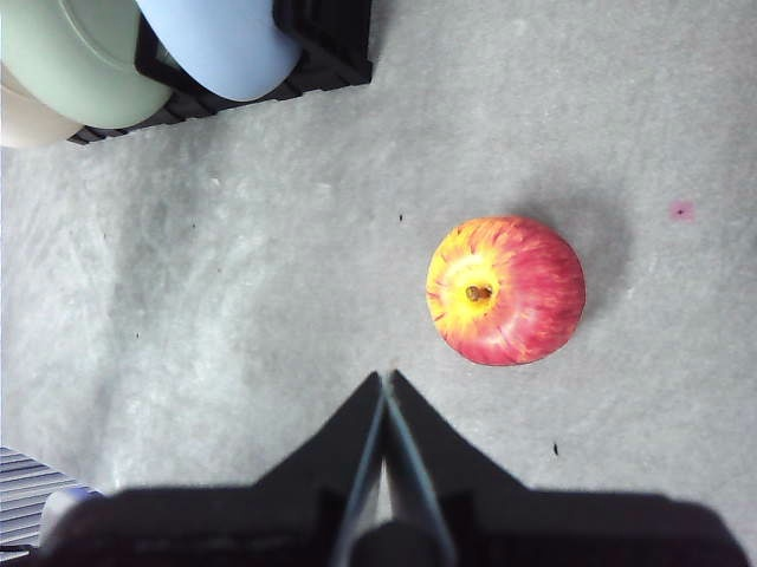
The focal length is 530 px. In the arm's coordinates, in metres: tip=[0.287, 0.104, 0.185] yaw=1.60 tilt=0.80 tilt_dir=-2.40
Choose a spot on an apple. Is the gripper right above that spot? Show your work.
Apple: at (505, 288)
Going straight down, the gripper lands at: (573, 391)
Error right in the picture ≈ -0.009 m
Error up in the picture ≈ 0.044 m
Picture right, in the arm's axes = (cos(yaw), sin(yaw)) = (cos(1.60), sin(1.60)) = (-0.029, 1.000)
Picture up, in the arm's axes = (-sin(yaw), cos(yaw)) = (-1.000, -0.029)
Move = error right * picture right + error up * picture up = -0.009 * (-0.029, 1.000) + 0.044 * (-1.000, -0.029) = (-0.044, -0.010) m
Target = tip + move = (0.287, 0.104) + (-0.044, -0.010) = (0.243, 0.094) m
Distance to move = sqrt((-0.044)^2 + (-0.010)^2) = 0.045 m
Lined up (within 0.02 m)? 0.045 >= 0.02, so no
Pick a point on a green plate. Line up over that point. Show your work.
Green plate: at (66, 47)
Going straight down, the gripper lands at: (573, 391)
Error right in the picture ≈ -0.275 m
Error up in the picture ≈ 0.217 m
Picture right, in the arm's axes = (cos(yaw), sin(yaw)) = (cos(1.60), sin(1.60)) = (-0.029, 1.000)
Picture up, in the arm's axes = (-sin(yaw), cos(yaw)) = (-1.000, -0.029)
Move = error right * picture right + error up * picture up = -0.275 * (-0.029, 1.000) + 0.217 * (-1.000, -0.029) = (-0.209, -0.281) m
Target = tip + move = (0.287, 0.104) + (-0.209, -0.281) = (0.078, -0.177) m
Distance to move = sqrt((-0.209)^2 + (-0.281)^2) = 0.350 m
Lined up to begin with (within 0.02 m)? 0.350 >= 0.02, so no
